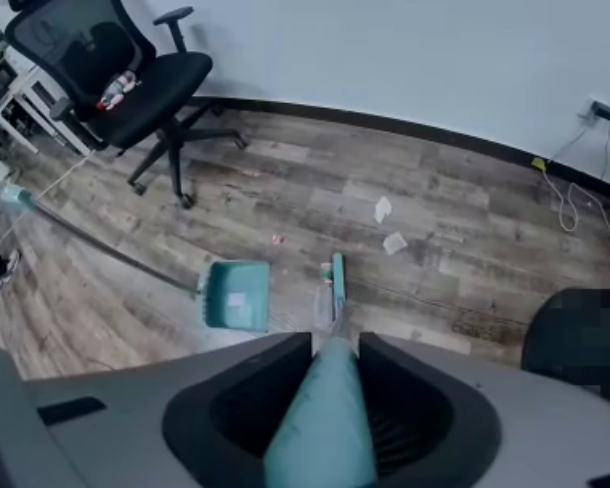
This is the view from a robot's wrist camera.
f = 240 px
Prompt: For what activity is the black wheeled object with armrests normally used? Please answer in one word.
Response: Sitting

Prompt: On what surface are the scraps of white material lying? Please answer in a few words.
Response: A wood-look plank floor

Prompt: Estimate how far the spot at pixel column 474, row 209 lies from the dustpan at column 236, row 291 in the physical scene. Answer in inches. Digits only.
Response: 36.7

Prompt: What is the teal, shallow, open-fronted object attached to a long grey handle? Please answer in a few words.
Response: A long-handled dustpan

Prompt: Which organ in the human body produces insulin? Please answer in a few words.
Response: The pancreas

